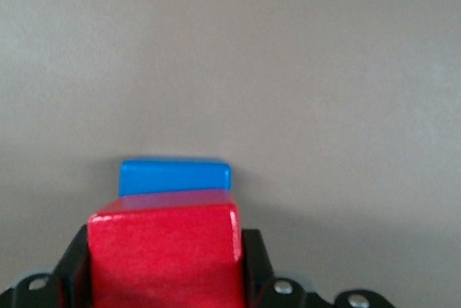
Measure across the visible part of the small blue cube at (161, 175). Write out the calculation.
True size ≈ 5.1 cm
Endpoints: (119, 178), (231, 171)
Apparent size = √((231 - 119)² + (178 - 171)²) = 112 px
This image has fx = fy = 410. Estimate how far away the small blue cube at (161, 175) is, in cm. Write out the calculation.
Depth = focal length · true size / apparent size = 410 · 5.1 / 112 = 18.7 cm
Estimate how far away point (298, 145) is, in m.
0.234
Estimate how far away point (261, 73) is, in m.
0.235
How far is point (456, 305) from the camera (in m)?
0.231
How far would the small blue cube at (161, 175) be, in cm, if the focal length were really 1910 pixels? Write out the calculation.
Depth = focal length · true size / apparent size = 1910 · 5.1 / 112 = 87.0 cm
